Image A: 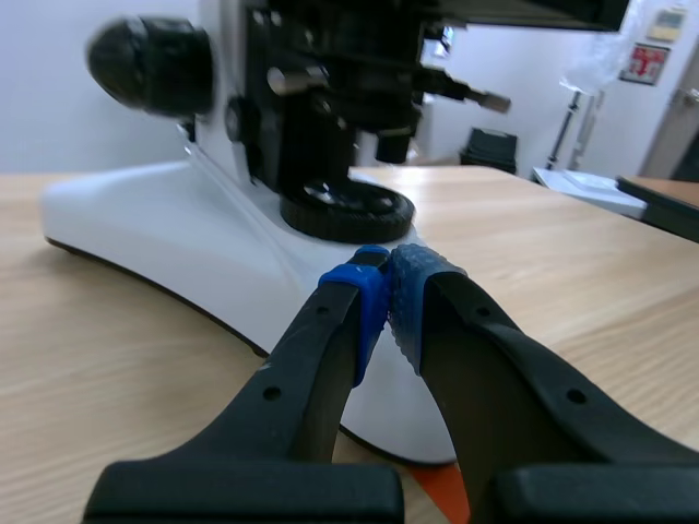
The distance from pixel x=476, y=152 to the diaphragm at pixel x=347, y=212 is 214.7 centimetres.
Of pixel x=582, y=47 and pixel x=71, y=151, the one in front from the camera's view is pixel x=71, y=151.
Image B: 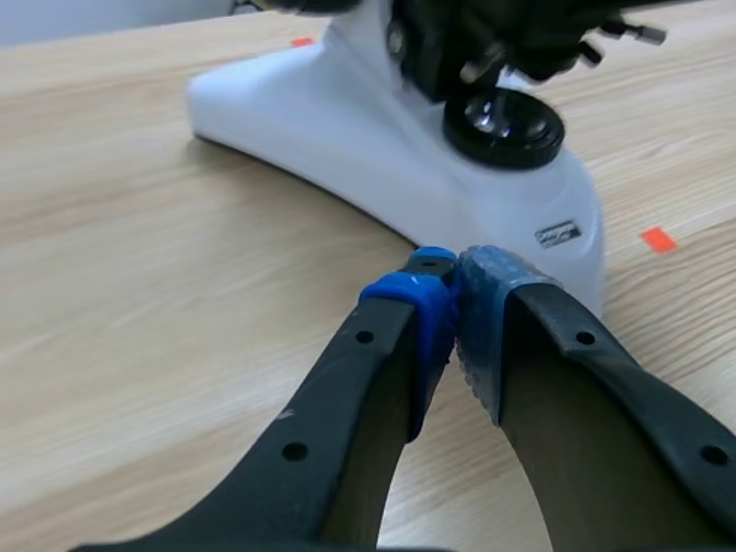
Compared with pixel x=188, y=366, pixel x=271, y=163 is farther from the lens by 11.0 centimetres.
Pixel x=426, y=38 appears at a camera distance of 30.3 centimetres.
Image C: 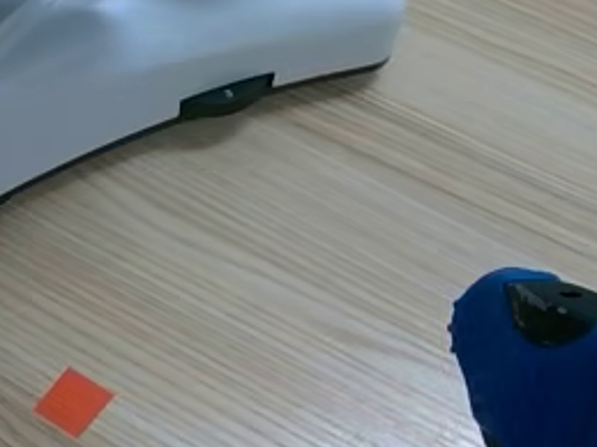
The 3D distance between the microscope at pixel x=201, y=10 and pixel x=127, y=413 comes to 14.8 centimetres.
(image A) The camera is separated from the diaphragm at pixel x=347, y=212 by 18.2 centimetres.
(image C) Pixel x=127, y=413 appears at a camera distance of 29.6 centimetres.
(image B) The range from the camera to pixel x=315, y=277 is 33.7 centimetres.
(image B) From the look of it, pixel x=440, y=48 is 30.0 centimetres from the camera.
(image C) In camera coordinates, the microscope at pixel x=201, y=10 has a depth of 33.4 centimetres.
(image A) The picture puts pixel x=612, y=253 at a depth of 44.6 centimetres.
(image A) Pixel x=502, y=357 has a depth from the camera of 7.6 centimetres.
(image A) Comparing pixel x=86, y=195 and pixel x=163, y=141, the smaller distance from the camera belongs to pixel x=86, y=195.
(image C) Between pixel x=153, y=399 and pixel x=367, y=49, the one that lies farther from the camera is pixel x=367, y=49.
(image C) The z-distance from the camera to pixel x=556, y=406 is 10.1 centimetres.
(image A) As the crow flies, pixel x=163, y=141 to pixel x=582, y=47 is 195.0 centimetres.
